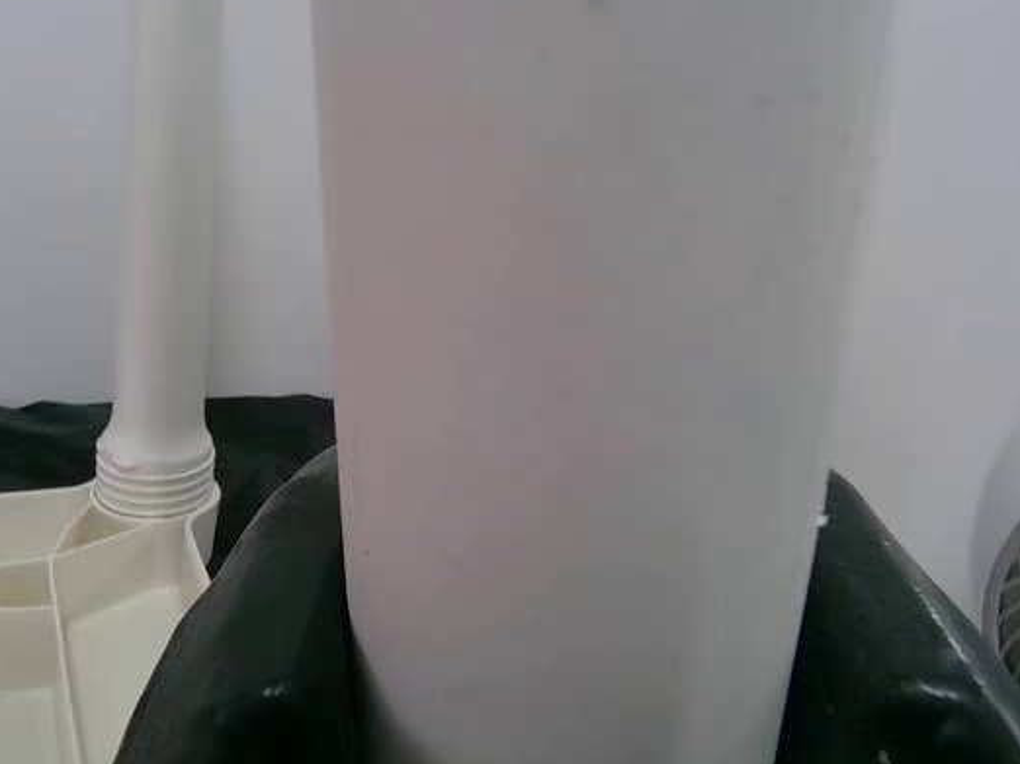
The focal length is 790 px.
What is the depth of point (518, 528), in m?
0.05
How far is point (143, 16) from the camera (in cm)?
33.6
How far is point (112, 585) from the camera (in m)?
0.39
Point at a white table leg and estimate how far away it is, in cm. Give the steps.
Location: (600, 372)
Opposite edges: (339, 390), (831, 390)
Span in pixels = 831 - 339 = 492 px
Actual span ≈ 3.5 cm
Distance from the camera = focal length · actual span / span in pixels = 790 · 3.5 / 492 = 5.6 cm
